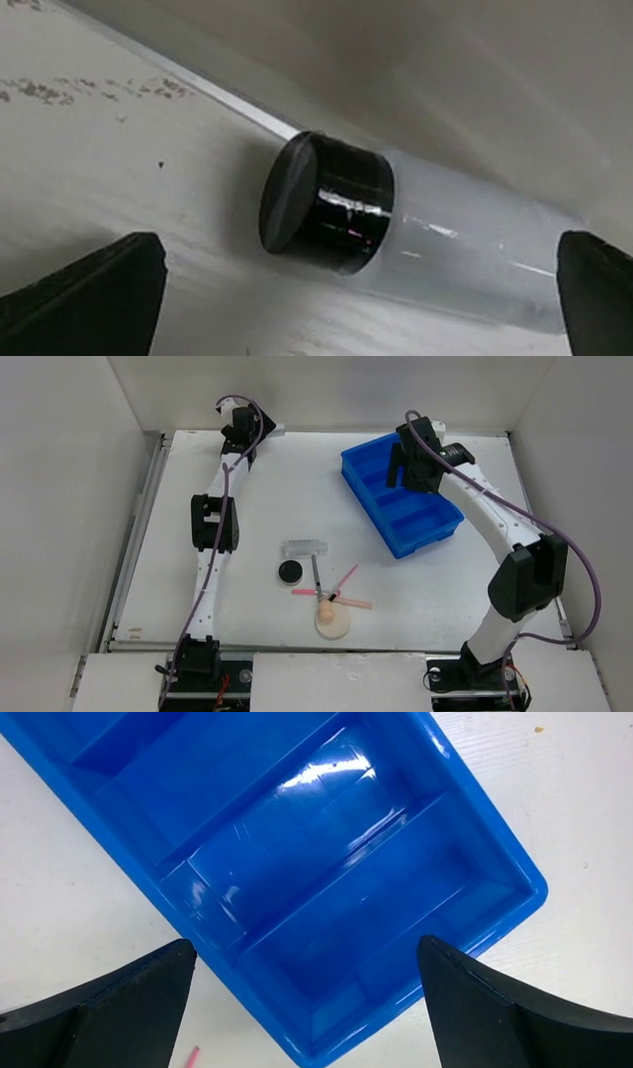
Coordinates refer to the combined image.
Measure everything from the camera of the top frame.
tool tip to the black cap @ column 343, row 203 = 1.4 centimetres
